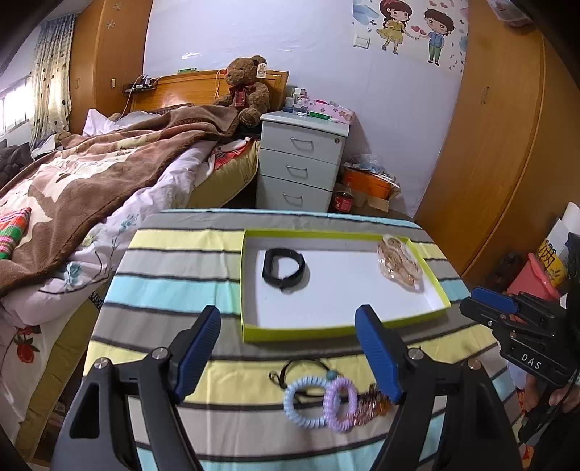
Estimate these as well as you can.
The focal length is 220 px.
Operator: So how far away from us is the black wristband near (285, 269) in this picture?
Robot: ~29.9 cm.
Operator: Could you estimate how far the striped-cloth tabletop near (174, 268) is from the camera?
Robot: ~27.3 cm.
Operator: Between the spot at pixel (427, 202) and the spot at pixel (205, 407), which is further from where the shot was taken?
Robot: The spot at pixel (427, 202).
Operator: Depth reading at the spot at pixel (370, 376)?
Robot: ~20.0 cm.
Operator: Judging by depth only, is the spot at pixel (169, 124) nearer to the viewer than the spot at pixel (173, 223)? Answer yes or no.
Robot: No.
Operator: Depth reading at the spot at pixel (337, 308)?
Robot: ~26.2 cm.
Operator: How far is the spot at pixel (348, 372) from where the picture was taken?
Robot: ~20.2 cm.
Operator: Determine the distance from the striped-cloth tabletop near (174, 268) to the black wristband near (285, 269).
Robot: ~15.1 cm.
